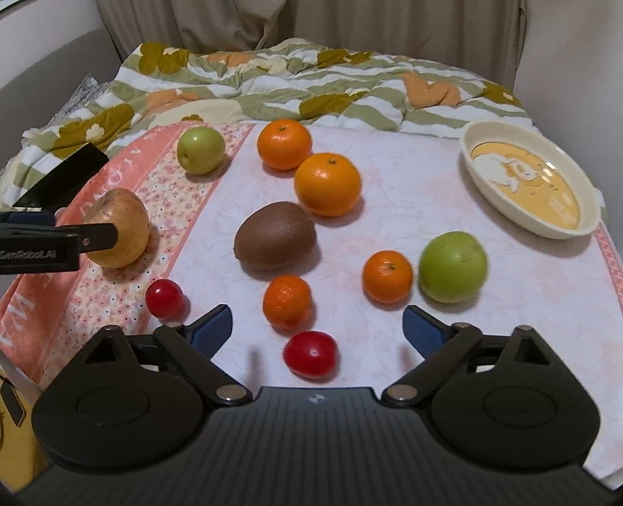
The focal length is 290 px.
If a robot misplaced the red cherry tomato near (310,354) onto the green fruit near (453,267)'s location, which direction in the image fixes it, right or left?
left
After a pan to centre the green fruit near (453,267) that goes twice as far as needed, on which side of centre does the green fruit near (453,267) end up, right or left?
left
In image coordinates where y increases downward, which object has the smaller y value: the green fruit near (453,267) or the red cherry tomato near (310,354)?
the green fruit
